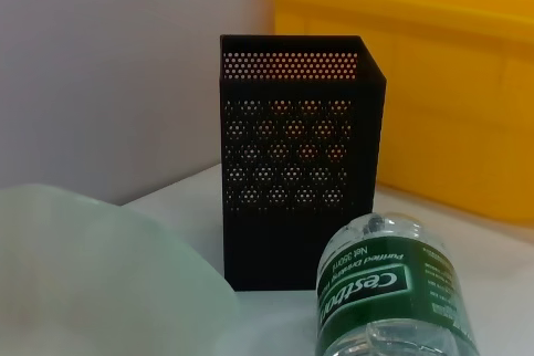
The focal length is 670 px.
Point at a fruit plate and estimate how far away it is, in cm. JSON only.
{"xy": [77, 324], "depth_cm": 29.6}
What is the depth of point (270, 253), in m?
0.329
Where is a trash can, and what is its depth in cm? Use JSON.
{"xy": [464, 81], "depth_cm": 37.0}
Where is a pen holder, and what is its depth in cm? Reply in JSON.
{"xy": [296, 159], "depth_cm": 30.2}
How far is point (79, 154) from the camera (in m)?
0.374
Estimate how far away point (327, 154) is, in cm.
30.0
